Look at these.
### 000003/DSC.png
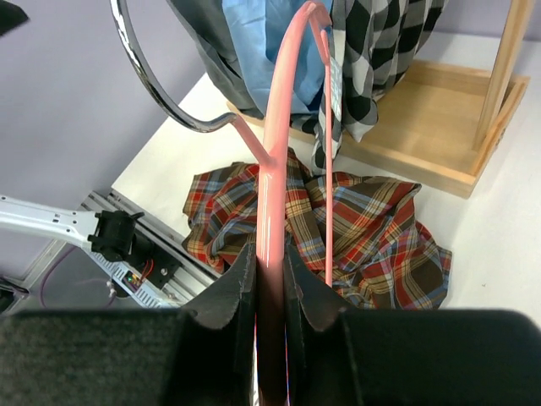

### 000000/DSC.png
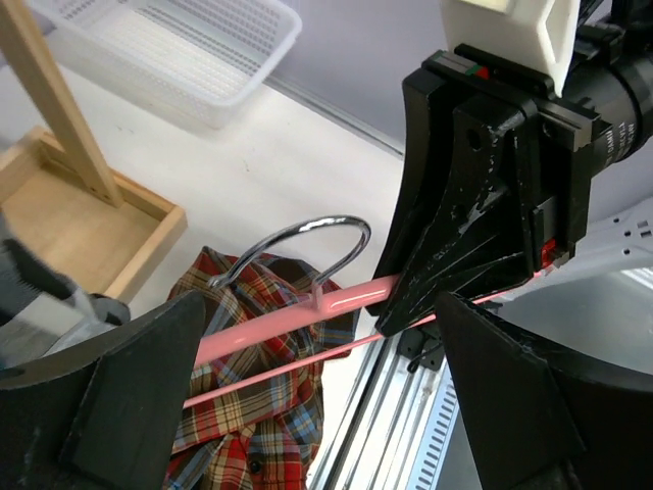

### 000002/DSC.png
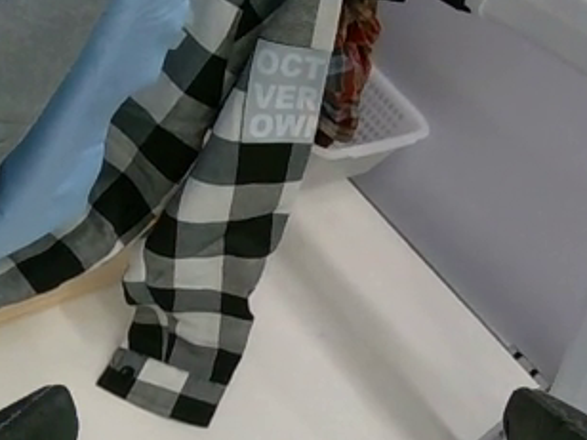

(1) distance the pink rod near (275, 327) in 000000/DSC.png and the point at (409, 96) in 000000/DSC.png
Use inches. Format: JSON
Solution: {"answer_in": 4.6}
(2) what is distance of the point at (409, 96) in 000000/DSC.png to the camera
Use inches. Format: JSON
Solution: {"answer_in": 6.5}
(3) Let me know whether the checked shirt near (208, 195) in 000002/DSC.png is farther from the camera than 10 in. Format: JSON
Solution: {"answer": true}
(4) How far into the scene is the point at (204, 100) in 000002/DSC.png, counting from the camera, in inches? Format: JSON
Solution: {"answer_in": 20.7}
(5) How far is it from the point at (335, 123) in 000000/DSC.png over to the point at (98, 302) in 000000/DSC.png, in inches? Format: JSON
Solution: {"answer_in": 22.8}
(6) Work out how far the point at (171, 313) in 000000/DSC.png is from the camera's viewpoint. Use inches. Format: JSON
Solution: {"answer_in": 4.5}
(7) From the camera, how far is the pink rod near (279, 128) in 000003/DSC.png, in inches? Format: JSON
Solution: {"answer_in": 5.5}
